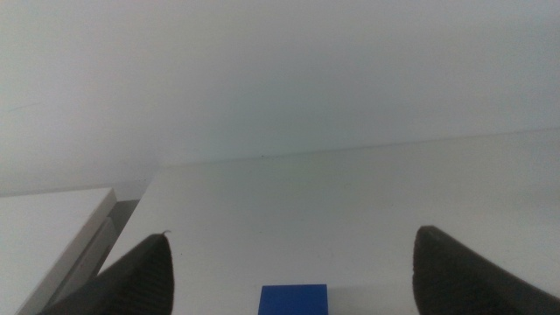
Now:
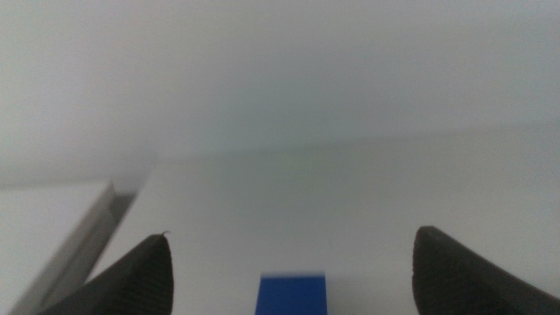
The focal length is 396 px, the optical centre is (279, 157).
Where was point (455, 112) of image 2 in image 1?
[456, 120]
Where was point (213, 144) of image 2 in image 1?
[215, 151]
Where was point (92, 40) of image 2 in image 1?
[95, 47]
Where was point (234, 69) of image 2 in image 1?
[236, 76]
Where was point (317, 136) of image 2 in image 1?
[318, 143]
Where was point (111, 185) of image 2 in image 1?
[112, 192]
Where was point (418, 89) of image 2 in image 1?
[419, 97]
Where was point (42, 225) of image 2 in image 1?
[43, 231]
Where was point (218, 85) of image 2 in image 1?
[220, 92]
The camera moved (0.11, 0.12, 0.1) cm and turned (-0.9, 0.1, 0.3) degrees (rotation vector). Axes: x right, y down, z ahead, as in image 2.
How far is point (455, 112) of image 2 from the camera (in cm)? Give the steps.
Same point in image 1: (456, 120)
Lens distortion: small
With the camera's turn undone = (456, 120) rotated by (0.9, -0.1, -0.3) degrees = (455, 113)
Shift in y = 113 − 112 = 1 px, too small to triangulate
Estimated depth ≈ 61.8 cm
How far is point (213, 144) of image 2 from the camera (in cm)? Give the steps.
Same point in image 1: (215, 151)
Lens distortion: small
With the camera's turn undone = (215, 151) rotated by (0.9, -0.1, -0.3) degrees = (214, 145)
Shift in x = 214 − 213 = 1 px, too small to triangulate
Estimated depth ≈ 63.9 cm
